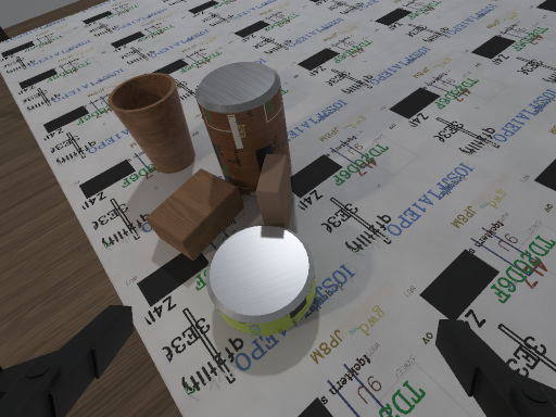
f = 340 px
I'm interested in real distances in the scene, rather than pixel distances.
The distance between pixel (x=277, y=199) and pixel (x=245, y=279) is 2.6 in.
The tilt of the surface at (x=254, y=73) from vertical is 90°.
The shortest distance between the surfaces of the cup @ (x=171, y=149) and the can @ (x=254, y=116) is 1.5 in.
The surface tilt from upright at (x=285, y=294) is 90°.
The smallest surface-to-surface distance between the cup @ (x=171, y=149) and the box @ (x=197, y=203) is 1.8 in.
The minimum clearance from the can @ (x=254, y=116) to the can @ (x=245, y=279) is 2.3 in.
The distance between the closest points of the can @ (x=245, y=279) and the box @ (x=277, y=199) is 0.3 in.
